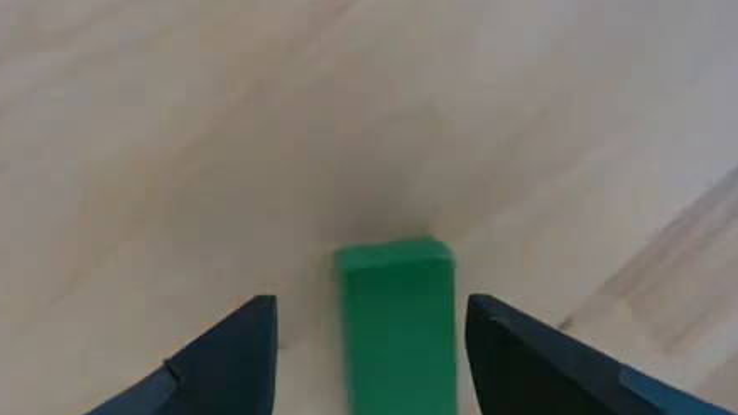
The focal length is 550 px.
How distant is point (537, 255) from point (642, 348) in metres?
0.05

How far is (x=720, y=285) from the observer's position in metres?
0.17

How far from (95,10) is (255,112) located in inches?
1.53

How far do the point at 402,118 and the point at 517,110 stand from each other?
0.097ft

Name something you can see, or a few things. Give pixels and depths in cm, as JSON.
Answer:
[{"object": "green block", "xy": [396, 360], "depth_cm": 12.8}]

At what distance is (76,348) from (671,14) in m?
0.17

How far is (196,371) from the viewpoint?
0.226 ft

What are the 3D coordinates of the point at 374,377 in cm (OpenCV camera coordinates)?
(0.1, 4.0, 12.9)

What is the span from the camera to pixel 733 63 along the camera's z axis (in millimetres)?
153

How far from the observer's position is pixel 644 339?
0.17 m

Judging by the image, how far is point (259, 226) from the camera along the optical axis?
0.421 feet

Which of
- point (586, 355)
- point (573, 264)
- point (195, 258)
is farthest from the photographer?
point (573, 264)

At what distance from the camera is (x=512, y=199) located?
0.477ft

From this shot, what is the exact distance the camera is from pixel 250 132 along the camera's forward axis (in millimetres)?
123

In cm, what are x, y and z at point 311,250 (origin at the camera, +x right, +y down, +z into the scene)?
(-1.4, 1.1, 13.4)

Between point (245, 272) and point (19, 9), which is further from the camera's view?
point (245, 272)

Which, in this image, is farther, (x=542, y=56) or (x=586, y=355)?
(x=542, y=56)

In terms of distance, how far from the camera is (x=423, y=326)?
0.13 metres
